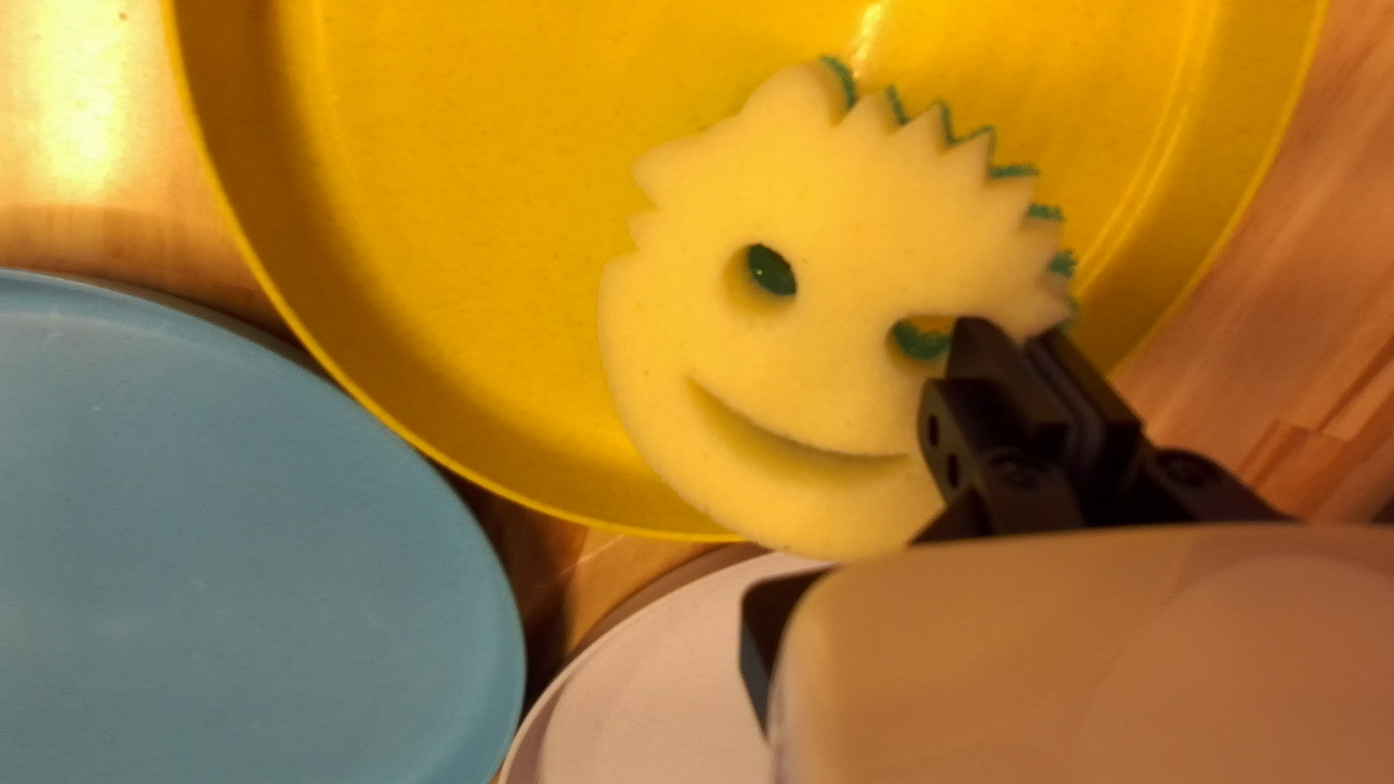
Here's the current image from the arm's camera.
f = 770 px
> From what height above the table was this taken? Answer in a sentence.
It's 7.9 inches up.
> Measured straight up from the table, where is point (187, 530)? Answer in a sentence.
Its height is 0.0 inches.
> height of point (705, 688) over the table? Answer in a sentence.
Its height is 0.0 inches.
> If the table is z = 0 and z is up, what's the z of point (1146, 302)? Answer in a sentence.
Its height is 0.7 inches.
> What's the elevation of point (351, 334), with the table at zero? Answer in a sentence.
Its height is 0.7 inches.
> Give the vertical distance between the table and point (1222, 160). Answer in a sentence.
Its height is 0.7 inches.
